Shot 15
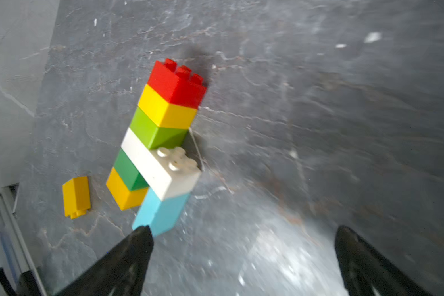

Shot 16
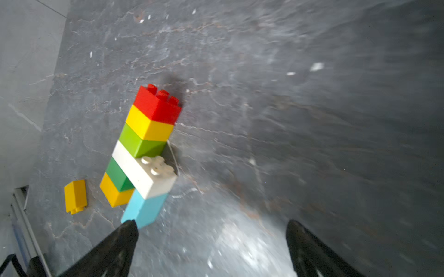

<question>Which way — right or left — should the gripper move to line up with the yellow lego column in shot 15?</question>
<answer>left</answer>
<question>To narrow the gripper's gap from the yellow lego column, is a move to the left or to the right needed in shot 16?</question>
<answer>left</answer>
